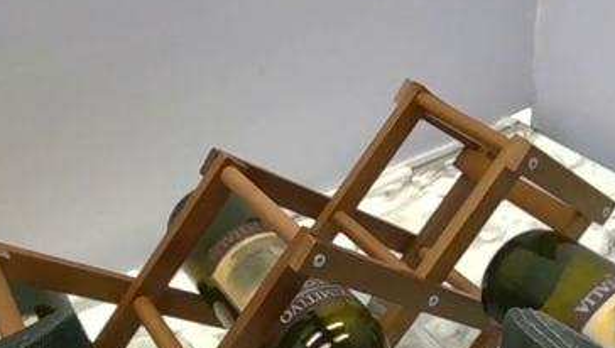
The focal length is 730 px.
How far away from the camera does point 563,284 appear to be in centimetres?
41.3

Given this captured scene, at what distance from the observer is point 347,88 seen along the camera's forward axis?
0.814 metres

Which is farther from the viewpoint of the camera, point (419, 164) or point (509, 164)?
point (419, 164)

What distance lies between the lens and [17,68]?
0.627 meters

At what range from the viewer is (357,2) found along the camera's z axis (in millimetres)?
773

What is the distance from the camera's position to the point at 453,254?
0.461 meters

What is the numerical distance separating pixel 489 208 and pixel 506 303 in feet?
0.198

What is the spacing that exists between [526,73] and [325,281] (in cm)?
61.8

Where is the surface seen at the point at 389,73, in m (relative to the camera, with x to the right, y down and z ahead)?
(0.093, -0.112, 0.837)

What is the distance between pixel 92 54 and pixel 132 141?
3.66 inches

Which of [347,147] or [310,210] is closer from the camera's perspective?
[310,210]

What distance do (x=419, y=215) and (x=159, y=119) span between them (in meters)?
0.296

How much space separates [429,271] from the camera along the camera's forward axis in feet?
1.498

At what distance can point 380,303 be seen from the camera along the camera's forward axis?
0.481m

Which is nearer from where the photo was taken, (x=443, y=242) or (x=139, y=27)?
(x=443, y=242)

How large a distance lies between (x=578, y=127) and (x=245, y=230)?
59.2 centimetres

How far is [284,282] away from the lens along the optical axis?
398 mm

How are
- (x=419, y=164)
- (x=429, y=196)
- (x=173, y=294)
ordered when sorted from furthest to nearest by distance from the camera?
1. (x=419, y=164)
2. (x=429, y=196)
3. (x=173, y=294)

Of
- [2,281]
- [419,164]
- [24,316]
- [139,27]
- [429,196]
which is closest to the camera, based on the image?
[2,281]

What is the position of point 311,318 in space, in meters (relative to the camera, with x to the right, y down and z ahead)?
(0.003, 0.084, 0.418)

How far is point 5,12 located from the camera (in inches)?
23.75

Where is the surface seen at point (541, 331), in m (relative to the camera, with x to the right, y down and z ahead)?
(0.041, 0.028, 0.126)

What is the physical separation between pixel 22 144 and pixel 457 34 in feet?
1.614
